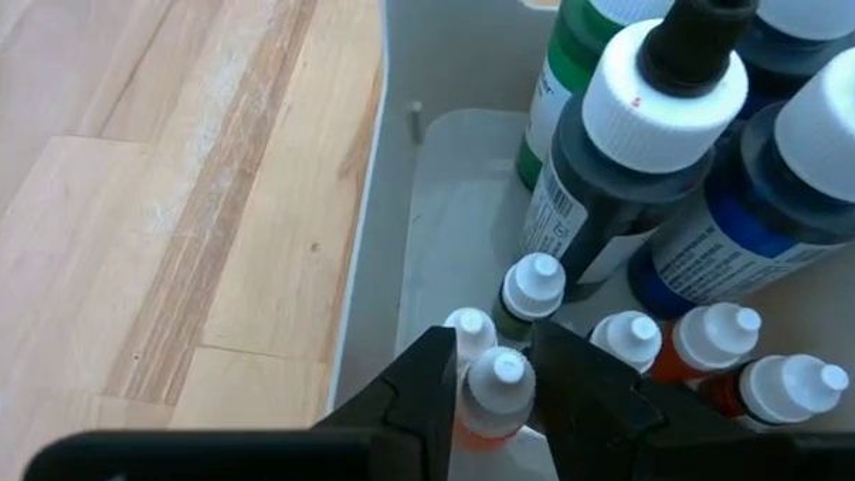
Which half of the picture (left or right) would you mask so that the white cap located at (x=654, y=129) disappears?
right
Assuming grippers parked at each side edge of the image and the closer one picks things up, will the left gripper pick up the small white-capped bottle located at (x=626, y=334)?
no
